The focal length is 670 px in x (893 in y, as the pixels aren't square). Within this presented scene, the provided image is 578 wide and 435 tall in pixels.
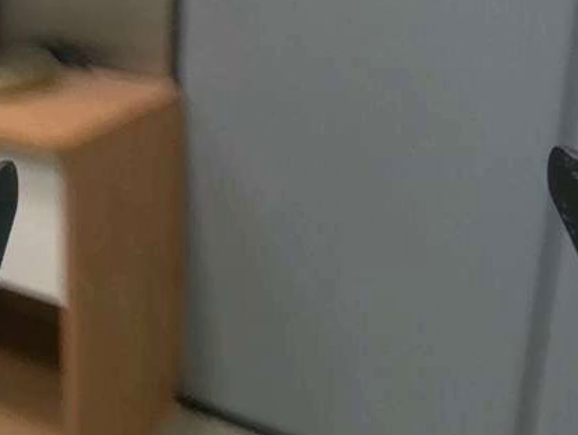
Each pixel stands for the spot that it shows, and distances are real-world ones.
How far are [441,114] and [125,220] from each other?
0.439 m

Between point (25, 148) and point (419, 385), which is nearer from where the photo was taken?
point (25, 148)

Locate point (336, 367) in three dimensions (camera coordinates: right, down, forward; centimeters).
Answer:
(7.0, 17.1, 104.8)

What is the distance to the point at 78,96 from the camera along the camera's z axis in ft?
2.951

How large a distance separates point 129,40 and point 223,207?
0.799 feet

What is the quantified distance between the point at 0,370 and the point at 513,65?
2.864 feet

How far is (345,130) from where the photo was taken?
955 mm

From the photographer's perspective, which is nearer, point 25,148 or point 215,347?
point 25,148

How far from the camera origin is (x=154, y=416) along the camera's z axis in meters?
1.088

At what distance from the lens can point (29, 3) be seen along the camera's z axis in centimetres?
106.3

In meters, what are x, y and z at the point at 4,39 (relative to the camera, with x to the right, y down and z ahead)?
(-0.483, -0.226, 1.089)

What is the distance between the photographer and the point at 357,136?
95.0cm

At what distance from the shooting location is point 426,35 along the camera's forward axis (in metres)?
0.888

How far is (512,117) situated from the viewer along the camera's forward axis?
34.55 inches

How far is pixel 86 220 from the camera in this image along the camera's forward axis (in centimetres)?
81.6

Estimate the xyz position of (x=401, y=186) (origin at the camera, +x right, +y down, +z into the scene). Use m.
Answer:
(0.153, -0.034, 0.947)

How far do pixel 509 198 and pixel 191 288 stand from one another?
0.503 metres

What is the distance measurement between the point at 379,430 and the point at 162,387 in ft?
1.140

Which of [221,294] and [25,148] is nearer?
[25,148]

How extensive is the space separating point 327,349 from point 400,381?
0.372 feet

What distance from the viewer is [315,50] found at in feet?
3.090
